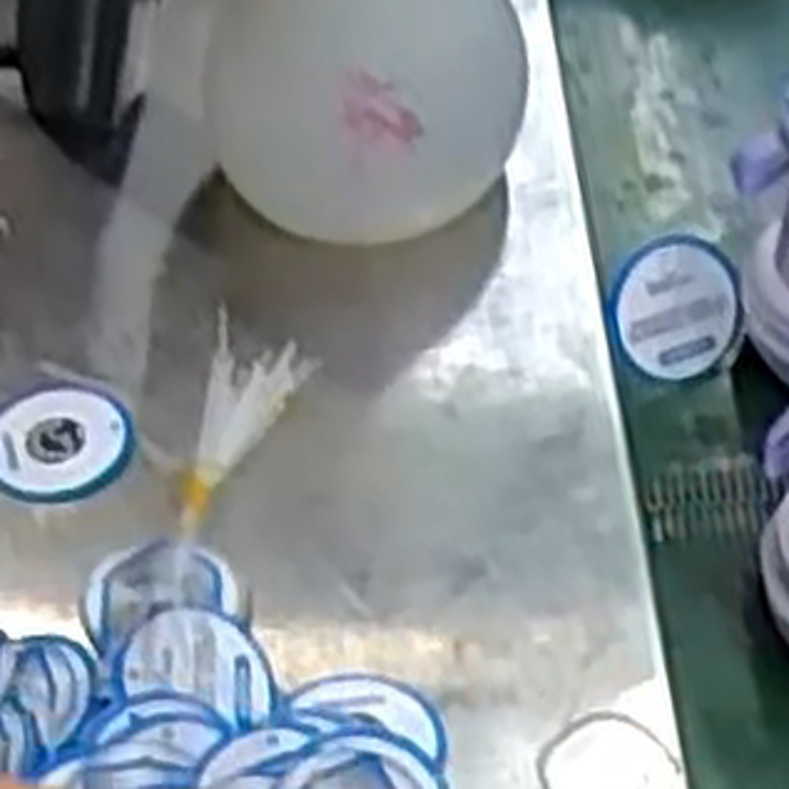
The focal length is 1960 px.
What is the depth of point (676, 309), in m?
0.66
